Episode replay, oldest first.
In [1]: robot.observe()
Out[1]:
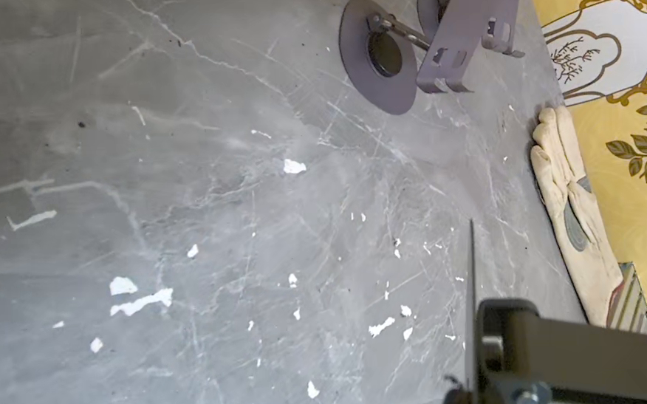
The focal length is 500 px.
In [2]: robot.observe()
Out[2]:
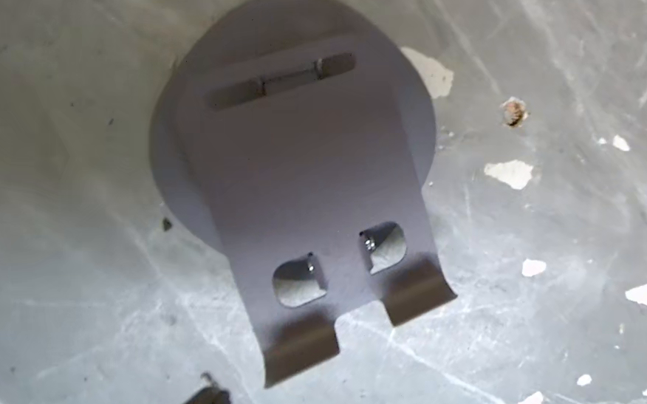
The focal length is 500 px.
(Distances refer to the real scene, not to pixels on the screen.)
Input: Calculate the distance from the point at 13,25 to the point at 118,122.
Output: The Euclidean distance from the point at 13,25 to the point at 118,122 measures 3.3 centimetres.
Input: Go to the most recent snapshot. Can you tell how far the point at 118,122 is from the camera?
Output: From the lens, the point at 118,122 is about 16.2 centimetres away.
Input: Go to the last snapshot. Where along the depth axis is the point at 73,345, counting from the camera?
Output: The distance between the lens and the point at 73,345 is 17.5 centimetres.
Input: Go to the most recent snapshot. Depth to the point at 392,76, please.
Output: Looking through the camera, the point at 392,76 is about 16.3 centimetres away.
